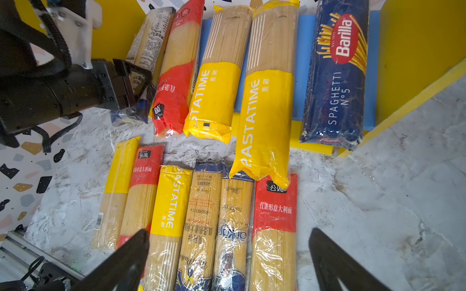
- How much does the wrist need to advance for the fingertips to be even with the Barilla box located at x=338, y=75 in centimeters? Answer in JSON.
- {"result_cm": 15.6}
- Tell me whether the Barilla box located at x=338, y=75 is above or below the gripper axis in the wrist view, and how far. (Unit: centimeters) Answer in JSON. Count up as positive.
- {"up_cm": 6.8}
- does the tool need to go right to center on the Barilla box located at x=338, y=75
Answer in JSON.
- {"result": true}
